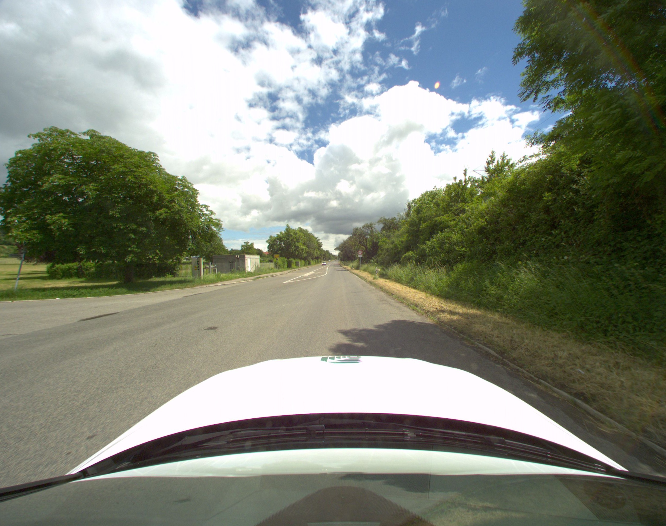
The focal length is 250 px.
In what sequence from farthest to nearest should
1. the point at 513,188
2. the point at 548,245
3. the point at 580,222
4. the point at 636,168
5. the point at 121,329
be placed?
the point at 513,188 > the point at 548,245 > the point at 580,222 > the point at 121,329 > the point at 636,168

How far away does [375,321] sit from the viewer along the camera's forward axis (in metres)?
6.27

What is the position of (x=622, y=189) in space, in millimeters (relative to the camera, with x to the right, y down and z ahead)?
(6628, -1655, 5798)

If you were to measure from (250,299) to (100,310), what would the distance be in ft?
17.2

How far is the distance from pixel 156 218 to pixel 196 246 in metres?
3.34

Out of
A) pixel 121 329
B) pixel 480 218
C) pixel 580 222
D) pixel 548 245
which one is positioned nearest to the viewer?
pixel 121 329

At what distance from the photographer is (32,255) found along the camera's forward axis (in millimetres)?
13881

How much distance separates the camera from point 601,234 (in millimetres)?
5796

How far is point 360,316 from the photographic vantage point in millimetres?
7010

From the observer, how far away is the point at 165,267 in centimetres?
3150

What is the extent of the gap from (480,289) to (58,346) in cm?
1087

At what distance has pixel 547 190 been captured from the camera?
26.8 feet

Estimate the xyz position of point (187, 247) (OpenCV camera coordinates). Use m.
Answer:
(-10.86, -1.00, 18.02)

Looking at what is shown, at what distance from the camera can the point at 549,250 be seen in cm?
757

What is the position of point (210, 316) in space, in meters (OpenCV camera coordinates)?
(-3.71, 1.58, 7.25)

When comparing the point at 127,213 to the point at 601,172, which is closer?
the point at 601,172

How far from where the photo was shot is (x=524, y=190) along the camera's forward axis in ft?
30.1

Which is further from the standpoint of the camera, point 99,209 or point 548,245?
point 99,209

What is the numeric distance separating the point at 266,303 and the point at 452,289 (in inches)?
287

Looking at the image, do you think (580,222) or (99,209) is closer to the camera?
(580,222)

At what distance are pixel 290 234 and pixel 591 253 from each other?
54.3 m

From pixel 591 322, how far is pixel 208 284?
2159 cm

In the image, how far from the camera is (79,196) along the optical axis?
14883 mm
